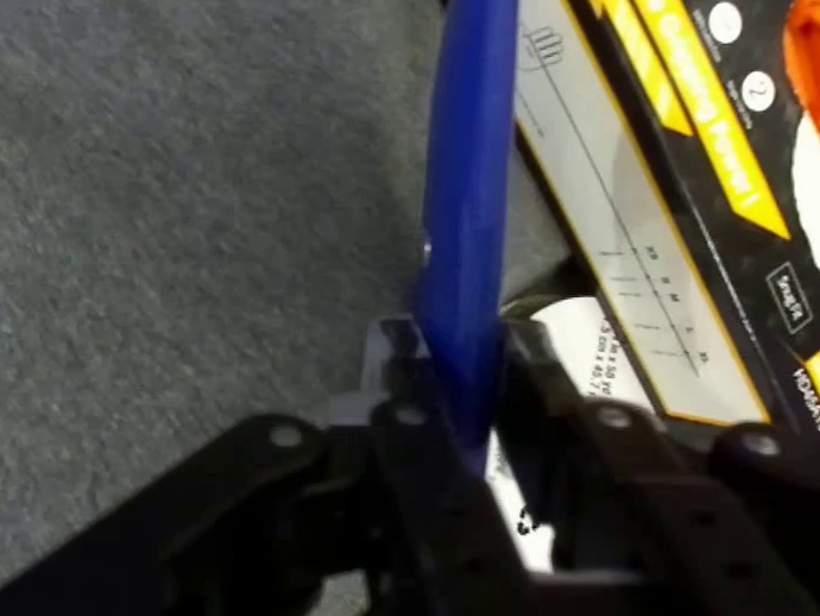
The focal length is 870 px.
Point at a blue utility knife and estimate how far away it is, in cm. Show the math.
Position in the image: (466, 136)
Edges: (425, 192), (505, 197)
Span in pixels = sqrt((505 - 425)^2 + (197 - 192)^2) = 80 px
Actual span ≈ 1.5 cm
Depth = focal length * actual span / span in pixels = 870 * 1.5 / 80 = 16.3 cm
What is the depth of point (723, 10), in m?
0.23
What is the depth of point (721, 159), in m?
0.24
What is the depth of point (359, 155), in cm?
29.1
